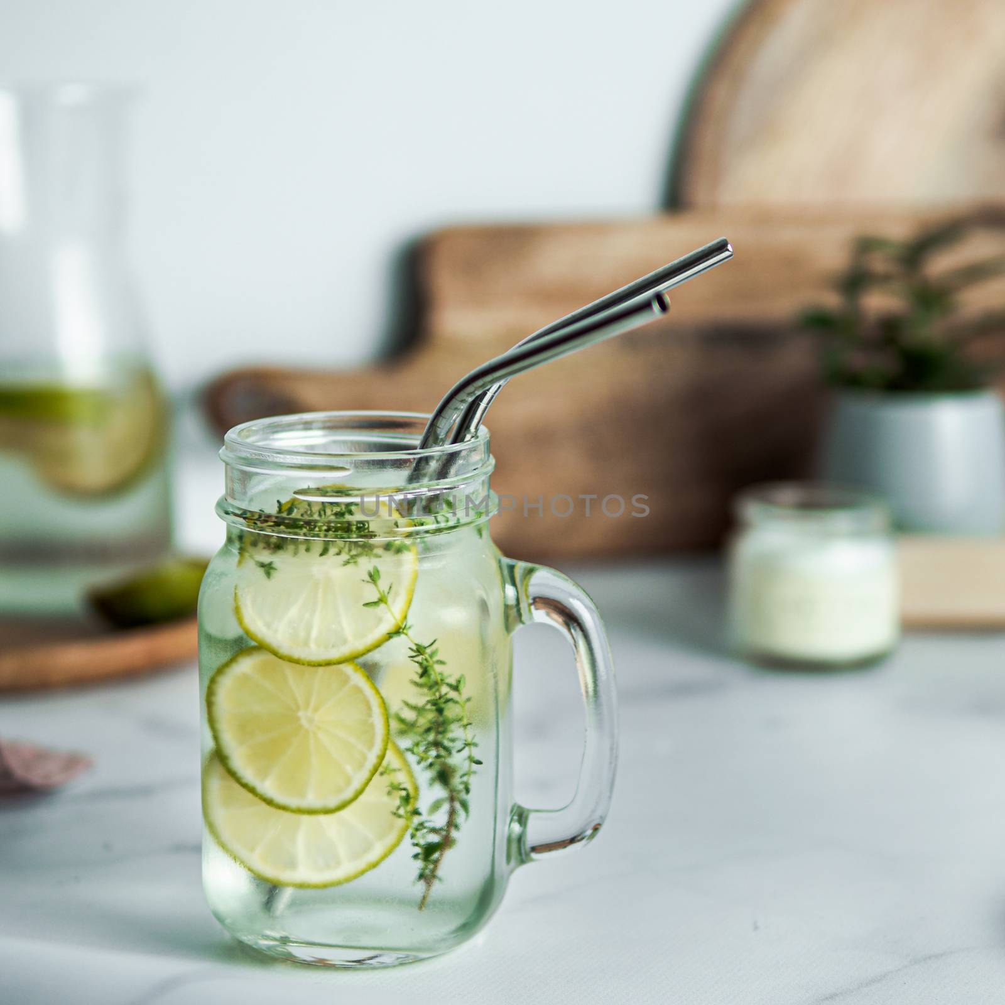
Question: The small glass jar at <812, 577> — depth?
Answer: I'd estimate 74 cm.

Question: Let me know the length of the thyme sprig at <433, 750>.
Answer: About 8 cm.

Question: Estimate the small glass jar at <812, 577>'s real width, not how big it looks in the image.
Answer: Roughly 7 cm.

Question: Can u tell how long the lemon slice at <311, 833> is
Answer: Probably 5 cm.

